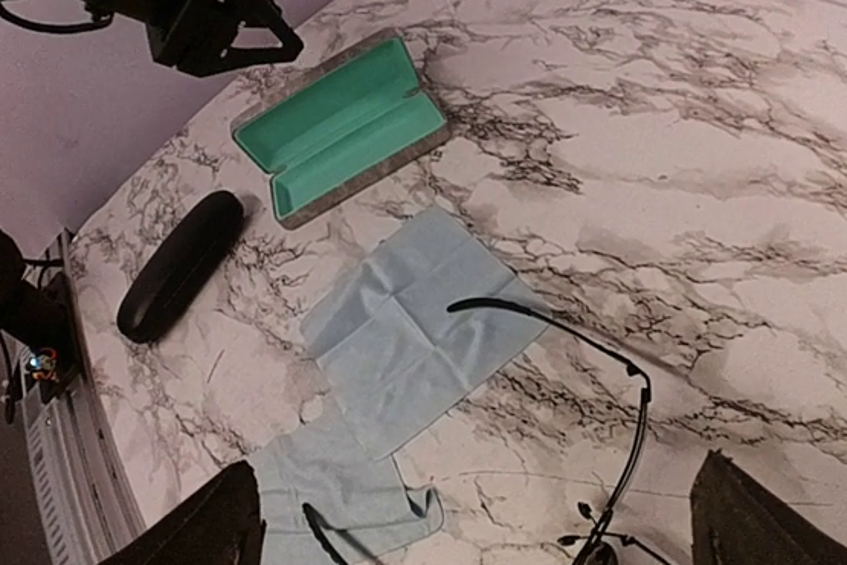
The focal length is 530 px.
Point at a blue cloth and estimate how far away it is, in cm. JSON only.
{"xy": [400, 359], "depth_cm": 31.1}
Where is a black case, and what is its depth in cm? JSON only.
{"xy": [183, 263], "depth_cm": 39.7}
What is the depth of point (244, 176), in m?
0.50
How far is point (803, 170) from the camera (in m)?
0.30
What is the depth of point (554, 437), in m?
0.25
